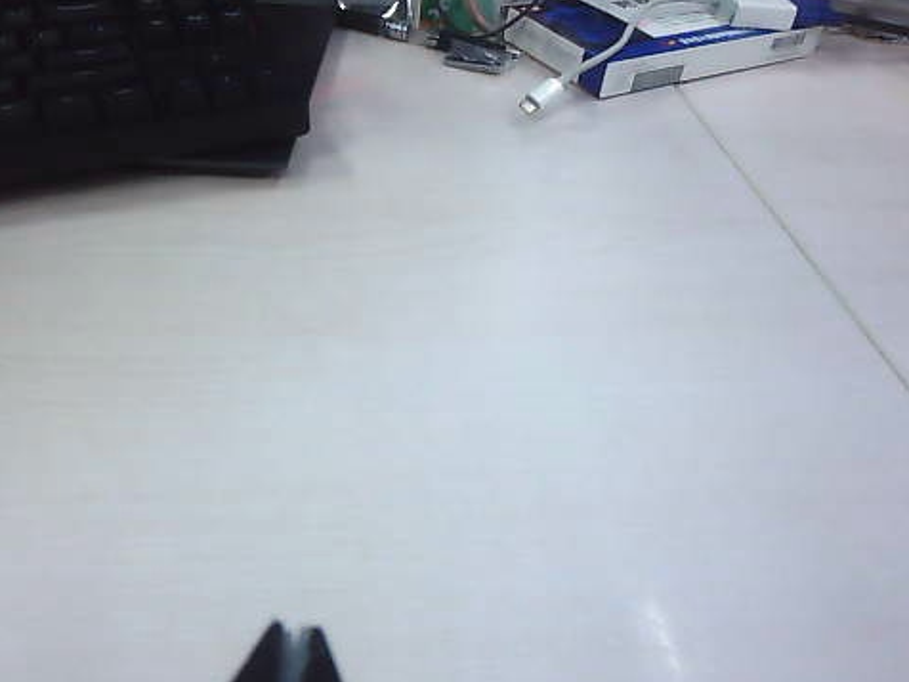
> The black keyboard near (0, 81), left of the hand or right of it?
1) left
2) right
1) left
> How far is it, along the gripper's heading, from the fingertips to the black keyboard near (0, 81)?
1) 0.075 m
2) 0.037 m
3) 0.153 m
4) 0.310 m
4) 0.310 m
